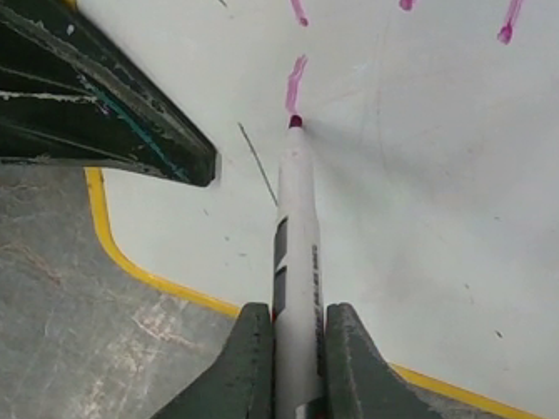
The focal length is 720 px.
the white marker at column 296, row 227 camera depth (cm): 15.2
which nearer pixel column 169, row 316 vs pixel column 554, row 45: pixel column 554, row 45
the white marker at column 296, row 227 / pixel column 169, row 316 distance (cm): 13.2
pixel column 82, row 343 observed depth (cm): 27.6
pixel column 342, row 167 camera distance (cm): 18.6
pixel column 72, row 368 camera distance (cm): 27.5
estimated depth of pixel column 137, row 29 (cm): 18.3
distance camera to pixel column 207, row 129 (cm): 19.6
